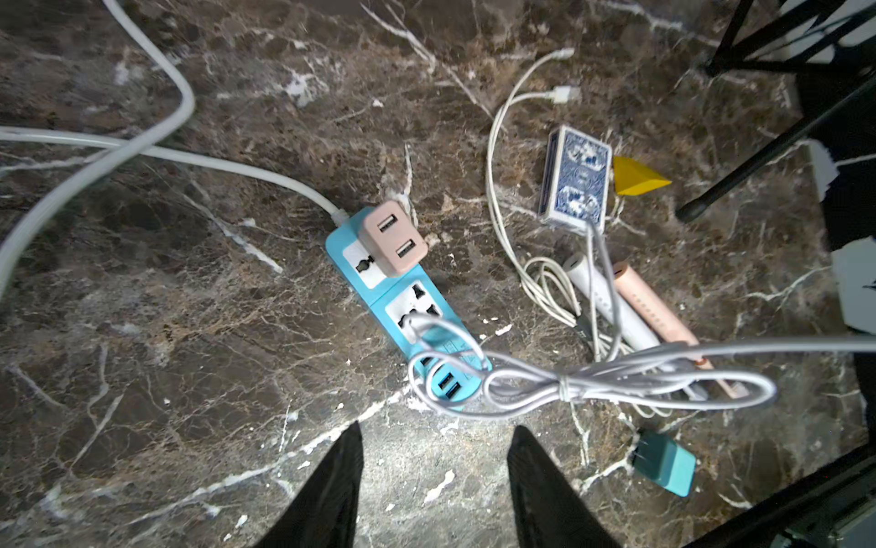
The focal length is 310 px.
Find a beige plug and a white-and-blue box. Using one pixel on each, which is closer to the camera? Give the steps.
Beige plug: at (393, 242), depth ≈ 18.5 cm
White-and-blue box: at (579, 155), depth ≈ 30.7 cm
Depths: 18.5 < 30.7
Closer: beige plug
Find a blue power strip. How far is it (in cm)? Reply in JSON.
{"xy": [381, 290], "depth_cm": 22.5}
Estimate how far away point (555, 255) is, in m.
0.310
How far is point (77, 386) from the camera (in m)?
0.195
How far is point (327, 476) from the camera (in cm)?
7.2
